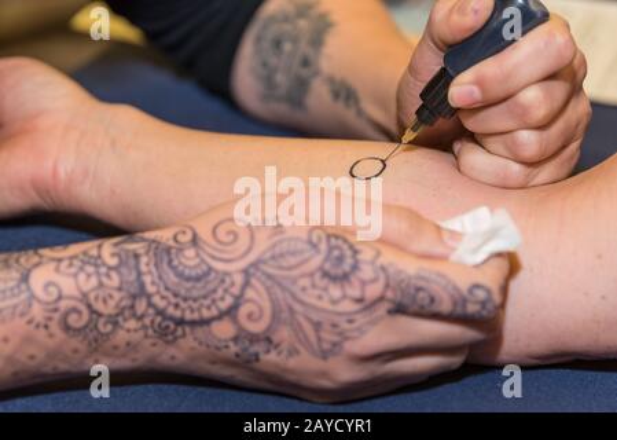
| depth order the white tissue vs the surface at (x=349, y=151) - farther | the surface at (x=349, y=151) |
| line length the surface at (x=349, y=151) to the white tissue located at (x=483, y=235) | 6 inches |
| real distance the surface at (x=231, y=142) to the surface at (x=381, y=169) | 4 inches |
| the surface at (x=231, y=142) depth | 36 inches |
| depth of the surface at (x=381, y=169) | 34 inches |
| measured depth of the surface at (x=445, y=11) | 32 inches |
